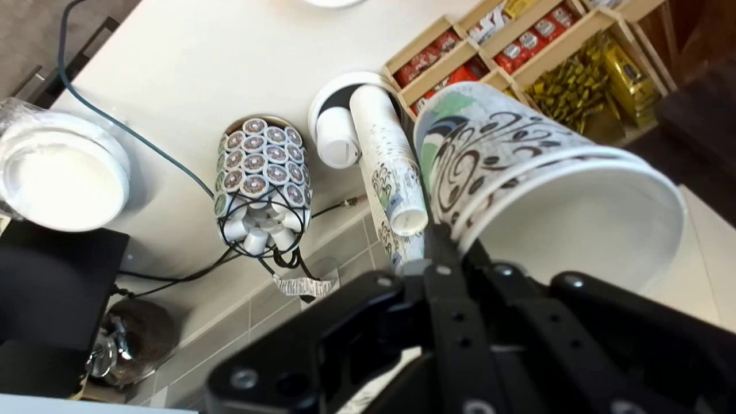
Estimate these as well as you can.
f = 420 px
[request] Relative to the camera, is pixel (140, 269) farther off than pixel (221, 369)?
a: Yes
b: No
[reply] a
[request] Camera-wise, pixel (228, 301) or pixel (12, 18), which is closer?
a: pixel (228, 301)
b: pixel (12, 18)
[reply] a
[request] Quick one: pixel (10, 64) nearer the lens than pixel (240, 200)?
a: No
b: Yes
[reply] a
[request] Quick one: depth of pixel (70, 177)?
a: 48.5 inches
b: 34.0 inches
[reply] b
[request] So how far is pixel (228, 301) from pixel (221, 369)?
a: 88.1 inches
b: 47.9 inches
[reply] b
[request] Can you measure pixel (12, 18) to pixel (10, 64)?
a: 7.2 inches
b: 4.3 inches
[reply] a
